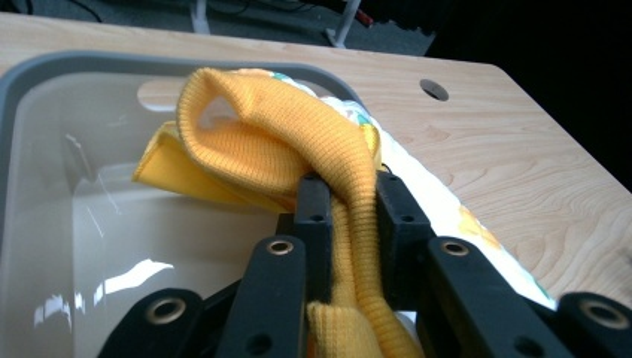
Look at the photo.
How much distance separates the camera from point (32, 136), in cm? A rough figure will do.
15
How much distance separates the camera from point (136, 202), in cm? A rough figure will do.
22
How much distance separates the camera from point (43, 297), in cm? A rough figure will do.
14
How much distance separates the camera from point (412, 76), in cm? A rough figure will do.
48
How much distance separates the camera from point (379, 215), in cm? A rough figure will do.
9
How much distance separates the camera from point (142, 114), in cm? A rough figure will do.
21
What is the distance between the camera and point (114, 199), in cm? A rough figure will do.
21
